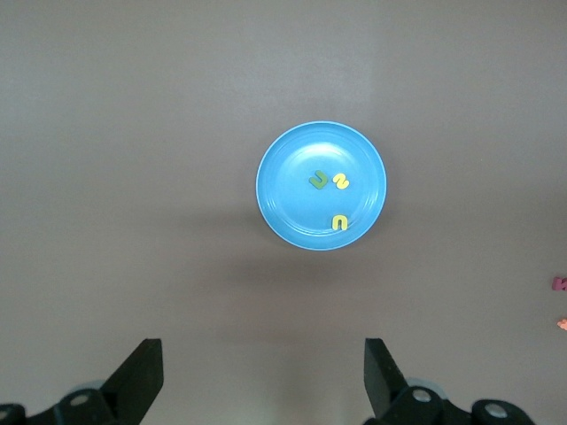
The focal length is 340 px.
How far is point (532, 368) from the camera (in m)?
0.608
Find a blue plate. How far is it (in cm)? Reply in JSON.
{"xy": [322, 174], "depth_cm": 53.5}
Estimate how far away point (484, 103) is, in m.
0.514
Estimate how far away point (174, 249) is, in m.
0.571
